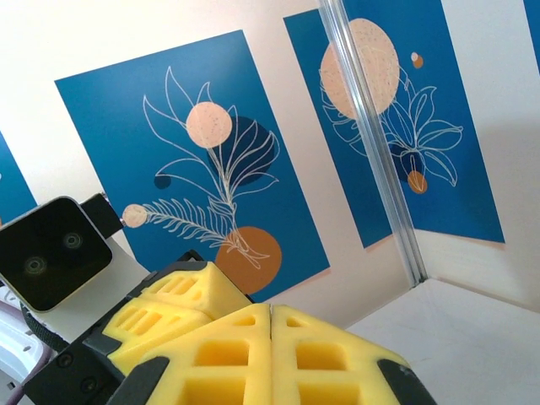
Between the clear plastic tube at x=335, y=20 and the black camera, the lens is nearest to the black camera.
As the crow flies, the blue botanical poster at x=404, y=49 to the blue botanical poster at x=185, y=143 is 50.6 centimeters.
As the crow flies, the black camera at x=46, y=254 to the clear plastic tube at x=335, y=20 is 84.6 centimeters.
